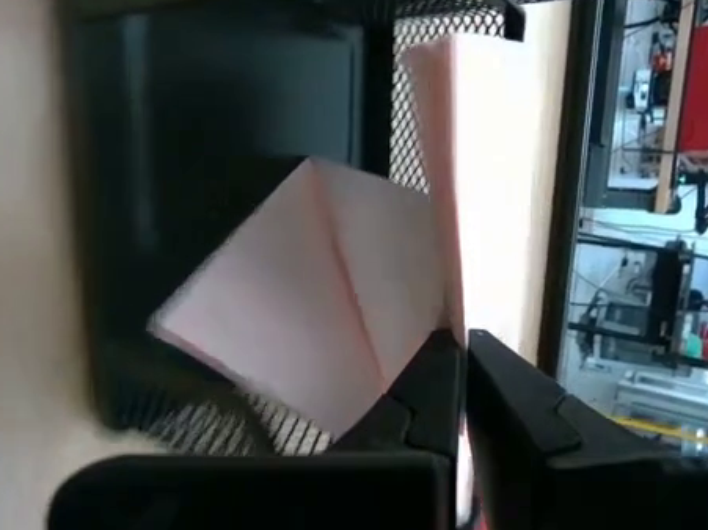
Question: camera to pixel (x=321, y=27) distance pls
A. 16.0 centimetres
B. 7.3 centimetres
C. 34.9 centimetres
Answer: A

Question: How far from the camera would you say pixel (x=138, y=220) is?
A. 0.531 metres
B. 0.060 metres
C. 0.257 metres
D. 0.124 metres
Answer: D

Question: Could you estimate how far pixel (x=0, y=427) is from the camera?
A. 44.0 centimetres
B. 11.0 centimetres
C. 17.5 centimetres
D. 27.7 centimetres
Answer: B

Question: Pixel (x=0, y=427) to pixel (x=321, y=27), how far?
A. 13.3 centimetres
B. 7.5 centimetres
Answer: A

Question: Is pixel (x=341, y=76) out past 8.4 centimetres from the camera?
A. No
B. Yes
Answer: B

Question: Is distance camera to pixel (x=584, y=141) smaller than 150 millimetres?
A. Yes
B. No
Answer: B

